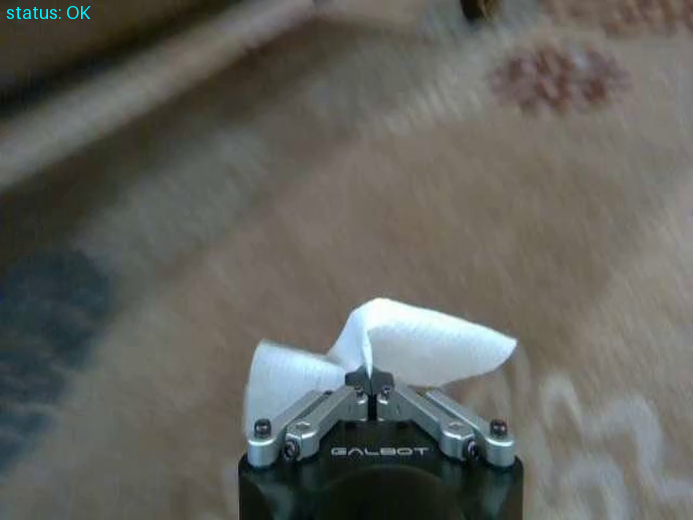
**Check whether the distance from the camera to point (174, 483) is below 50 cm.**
Yes.

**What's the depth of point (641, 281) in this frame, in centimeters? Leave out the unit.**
33.9

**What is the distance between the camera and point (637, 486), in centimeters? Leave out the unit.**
24.7

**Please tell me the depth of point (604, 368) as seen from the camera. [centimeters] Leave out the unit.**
29.9

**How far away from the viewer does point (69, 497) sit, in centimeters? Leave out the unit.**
33.0

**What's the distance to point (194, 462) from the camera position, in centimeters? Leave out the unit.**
32.5

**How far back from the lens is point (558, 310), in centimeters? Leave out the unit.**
34.0

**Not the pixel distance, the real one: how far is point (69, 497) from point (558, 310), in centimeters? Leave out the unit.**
48.8

